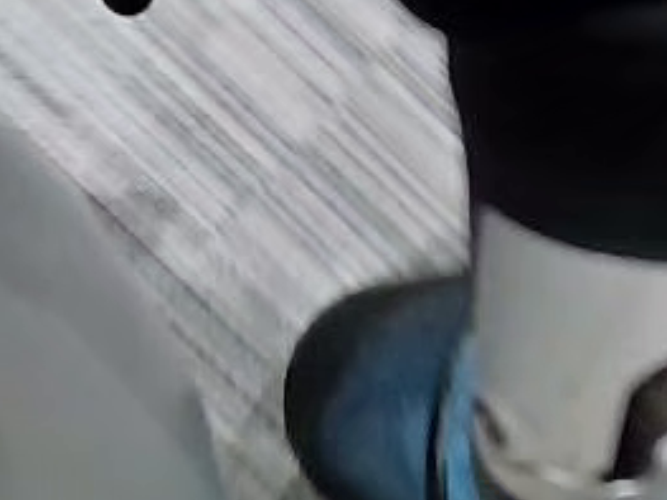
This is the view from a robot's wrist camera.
pixel 564,483 distance from lens = 0.081 meters
sensor-to-pixel 531,455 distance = 0.080 meters
estimated depth of pixel 665,206 = 0.057 meters
pixel 505,331 camera depth = 0.072 meters
depth to pixel 363,260 = 0.587 meters
estimated depth of pixel 163,168 = 0.533 meters
